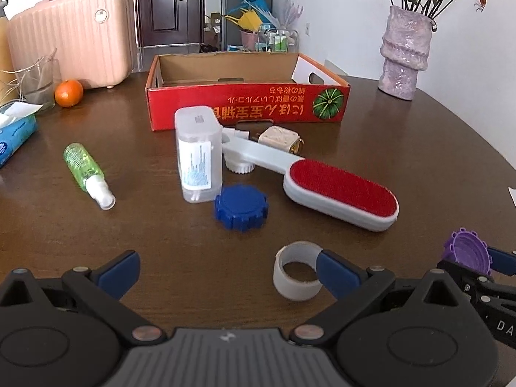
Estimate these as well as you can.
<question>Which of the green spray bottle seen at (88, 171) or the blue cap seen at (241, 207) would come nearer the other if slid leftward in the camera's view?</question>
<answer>The blue cap</answer>
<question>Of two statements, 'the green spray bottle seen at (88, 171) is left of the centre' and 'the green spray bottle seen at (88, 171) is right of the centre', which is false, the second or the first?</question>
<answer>The second</answer>
